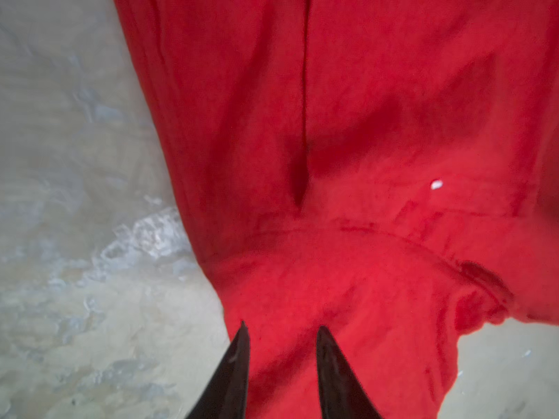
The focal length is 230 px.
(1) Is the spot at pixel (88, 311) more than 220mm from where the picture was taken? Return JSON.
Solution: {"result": false}
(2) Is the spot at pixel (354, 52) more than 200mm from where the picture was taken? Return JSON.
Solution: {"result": false}
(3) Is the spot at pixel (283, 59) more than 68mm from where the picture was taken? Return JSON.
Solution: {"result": true}
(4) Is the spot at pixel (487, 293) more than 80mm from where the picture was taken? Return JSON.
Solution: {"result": true}
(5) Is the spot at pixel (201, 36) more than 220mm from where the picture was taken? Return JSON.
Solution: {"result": false}
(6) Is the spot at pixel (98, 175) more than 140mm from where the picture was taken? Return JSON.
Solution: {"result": false}
